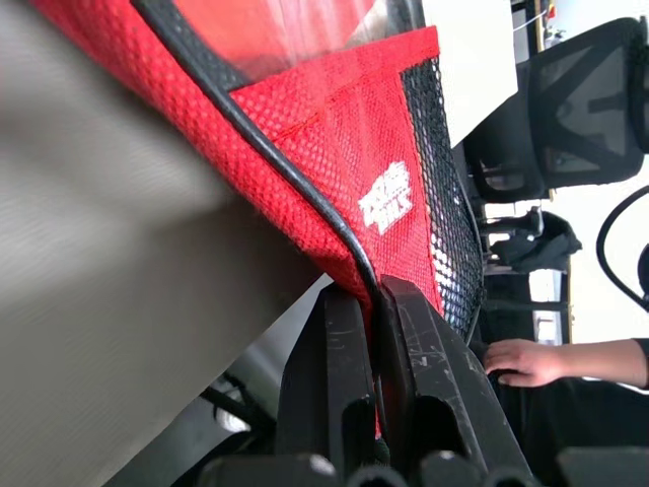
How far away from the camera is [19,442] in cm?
6.3

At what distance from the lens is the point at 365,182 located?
113 mm

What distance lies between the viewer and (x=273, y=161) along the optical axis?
0.062 meters

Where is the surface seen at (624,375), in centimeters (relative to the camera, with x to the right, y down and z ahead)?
(59.1, 24.4, 77.4)

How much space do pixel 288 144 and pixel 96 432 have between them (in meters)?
0.064

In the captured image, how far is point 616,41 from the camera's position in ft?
3.231

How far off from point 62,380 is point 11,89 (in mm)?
49

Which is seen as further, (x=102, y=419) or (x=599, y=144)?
(x=599, y=144)

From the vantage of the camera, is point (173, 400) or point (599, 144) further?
point (599, 144)

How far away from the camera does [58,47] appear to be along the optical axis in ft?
0.213

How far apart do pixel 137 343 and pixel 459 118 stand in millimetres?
297

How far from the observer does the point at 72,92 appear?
0.067m

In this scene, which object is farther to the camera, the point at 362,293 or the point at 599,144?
the point at 599,144

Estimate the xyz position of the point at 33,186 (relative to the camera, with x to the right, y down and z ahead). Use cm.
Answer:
(-4.9, -1.1, 6.5)

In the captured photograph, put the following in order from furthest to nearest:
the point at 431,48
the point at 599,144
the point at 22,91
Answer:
the point at 599,144 → the point at 431,48 → the point at 22,91

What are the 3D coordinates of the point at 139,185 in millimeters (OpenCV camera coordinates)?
(-36, -13, 76)

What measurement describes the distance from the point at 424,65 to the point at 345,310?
13.6cm

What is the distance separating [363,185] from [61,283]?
7.5 cm

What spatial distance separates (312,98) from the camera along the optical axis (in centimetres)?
7.9

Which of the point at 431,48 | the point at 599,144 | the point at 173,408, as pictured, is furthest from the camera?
the point at 599,144

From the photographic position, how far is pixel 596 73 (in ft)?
3.337

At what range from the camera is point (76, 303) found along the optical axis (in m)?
0.070

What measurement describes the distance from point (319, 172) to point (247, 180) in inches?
0.77
